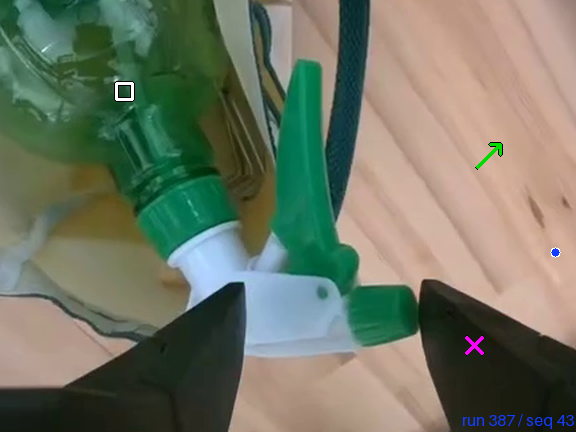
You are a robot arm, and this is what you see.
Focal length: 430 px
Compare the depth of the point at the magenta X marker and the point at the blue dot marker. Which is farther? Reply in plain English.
In this photo, of the point at the magenta X marker and the point at the blue dot marker, the more distant one is the point at the blue dot marker.
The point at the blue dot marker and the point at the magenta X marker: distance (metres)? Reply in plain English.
The straight-line distance between the point at the blue dot marker and the point at the magenta X marker is 0.272 m.
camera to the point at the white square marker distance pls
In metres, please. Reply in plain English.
The z-distance from the camera to the point at the white square marker is 0.131 m.
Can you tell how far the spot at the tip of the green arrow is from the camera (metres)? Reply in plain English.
The spot at the tip of the green arrow is at a depth of 0.274 m.
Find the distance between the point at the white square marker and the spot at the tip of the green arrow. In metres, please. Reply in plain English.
The direct distance between the point at the white square marker and the spot at the tip of the green arrow works out to 0.234 m.
